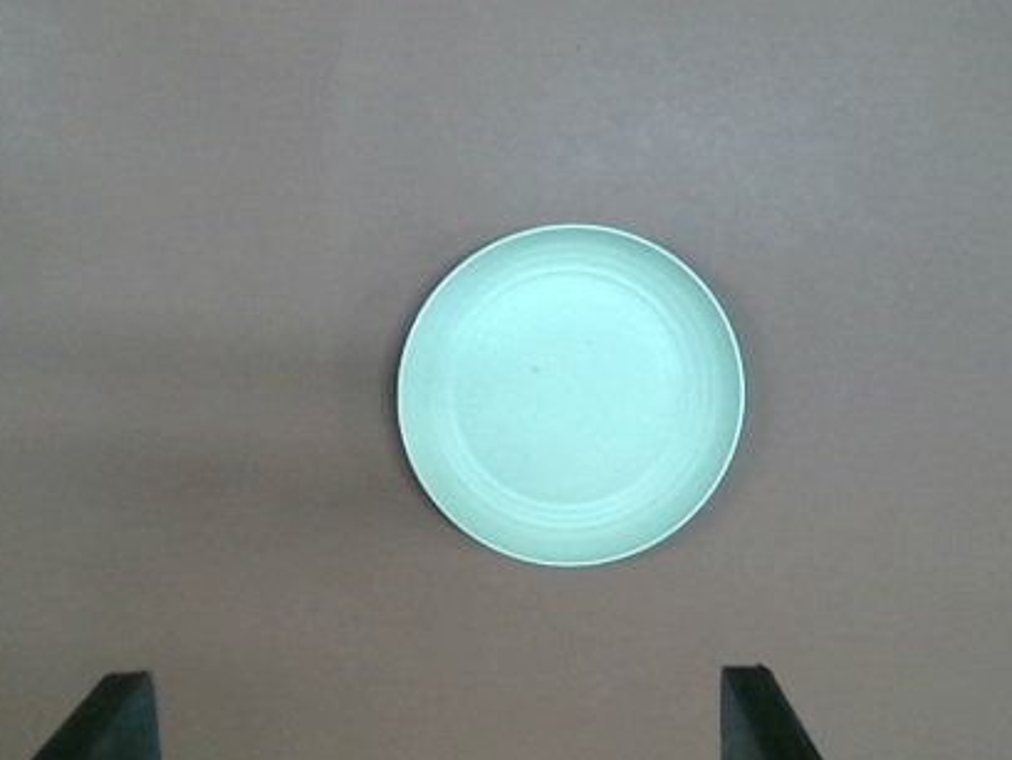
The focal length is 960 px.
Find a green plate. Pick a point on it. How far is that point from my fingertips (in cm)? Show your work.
Where the fingertips would meet: pixel (440, 686), depth ≈ 16.4 cm
Green plate: pixel (570, 394), depth ≈ 63.6 cm
Forward = object depth - fingertip depth = 63.6 - 16.4 = 47.2 cm
Right of the fingertips ≈ 5.5 cm
Down from the fingertips ≈ -2.2 cm
Distance = √(forward² + right² + down²) = √(47.2² + 5.5² + (-2.2)²) = 47.6 cm
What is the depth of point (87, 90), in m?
0.62
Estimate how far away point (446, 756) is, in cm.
67.1
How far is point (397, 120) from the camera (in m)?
0.62
